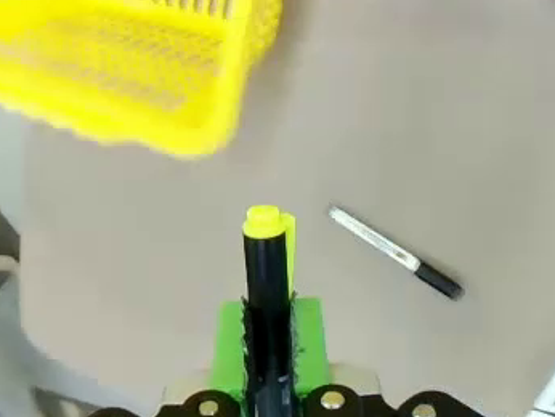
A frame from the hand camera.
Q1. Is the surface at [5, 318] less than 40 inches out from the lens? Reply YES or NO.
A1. NO

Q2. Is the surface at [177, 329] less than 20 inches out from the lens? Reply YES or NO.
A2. NO

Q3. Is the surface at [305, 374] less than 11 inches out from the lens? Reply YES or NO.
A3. YES

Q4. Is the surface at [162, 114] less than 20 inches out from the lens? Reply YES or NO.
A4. YES

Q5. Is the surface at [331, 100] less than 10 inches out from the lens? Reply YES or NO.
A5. NO

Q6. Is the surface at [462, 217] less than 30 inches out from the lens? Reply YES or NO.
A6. YES

